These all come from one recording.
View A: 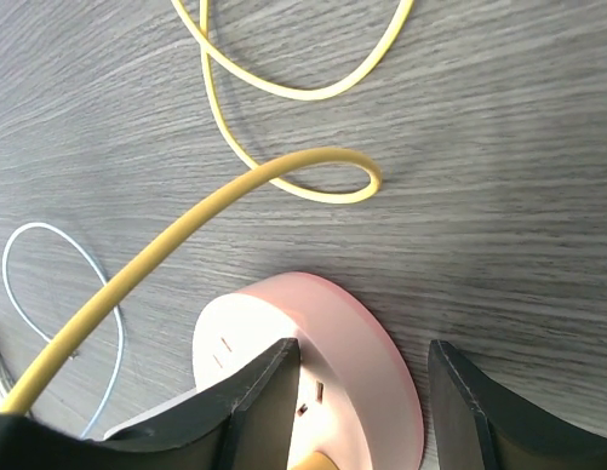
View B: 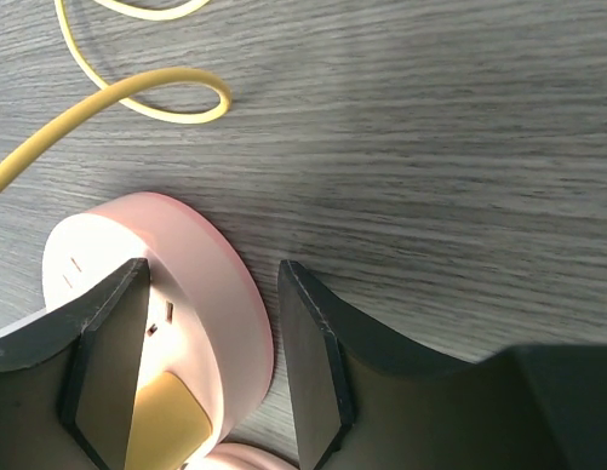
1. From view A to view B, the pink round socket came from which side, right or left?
right
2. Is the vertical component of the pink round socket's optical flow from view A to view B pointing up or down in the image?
up
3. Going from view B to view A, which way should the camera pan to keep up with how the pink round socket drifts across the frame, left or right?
right
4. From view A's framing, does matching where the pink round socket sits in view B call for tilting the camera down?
yes
